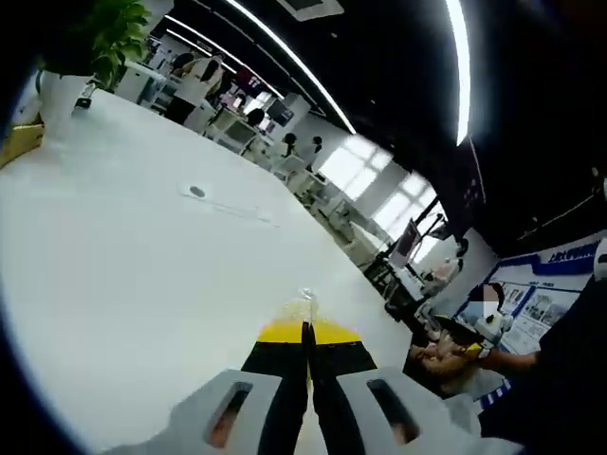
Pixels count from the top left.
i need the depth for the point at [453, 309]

3.26 meters

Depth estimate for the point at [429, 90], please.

1.92 meters

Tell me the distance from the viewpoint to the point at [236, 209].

0.50 meters

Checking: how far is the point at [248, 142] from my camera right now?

2.46 meters

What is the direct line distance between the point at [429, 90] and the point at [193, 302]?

3.23 meters

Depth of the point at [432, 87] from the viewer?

1.80 meters

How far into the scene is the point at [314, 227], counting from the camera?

0.90 meters

